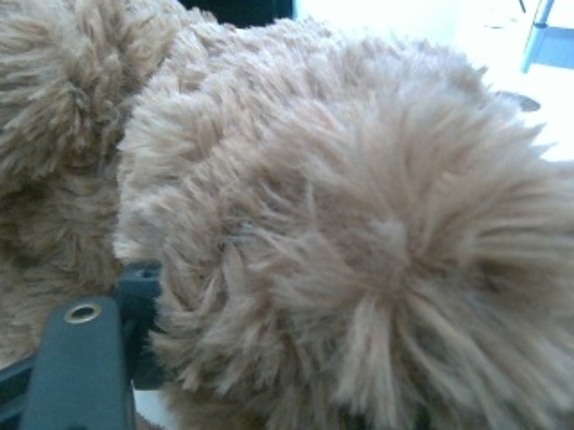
what depth is the surface at (539, 67) at
Round it. Reply in plain English.
The distance from the camera to the surface at (539, 67) comes out to 156 cm.
The surface at (465, 242) is how far from the camera? Round it. Reply in plain English.
The surface at (465, 242) is at a depth of 6 cm.
What's the camera depth reading for the plush toy @ (368, 223)? Round it. Reply in plain English.
Measured from the camera, the plush toy @ (368, 223) is 7 cm away.
Work out how far the surface at (78, 169) is from the camera's viewpoint. Round it. Reply in plain English.
From the lens, the surface at (78, 169) is about 12 cm away.
